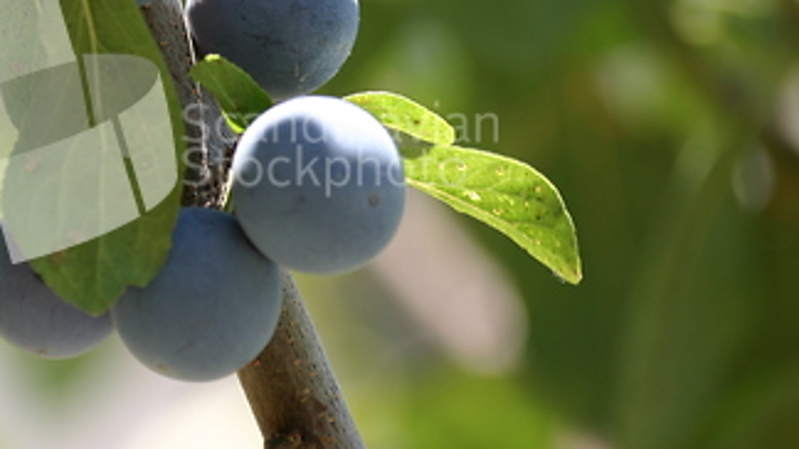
For this image, determine the depth of the blue plum at (319,186). In cm, please. -> 27.9 cm
For this image, determine the depth of the green leaf at (107,35). In cm, please. -> 28.0 cm
Could you tell me the width of the blue plum at (319,186)? In cm, please. -> 2.4 cm
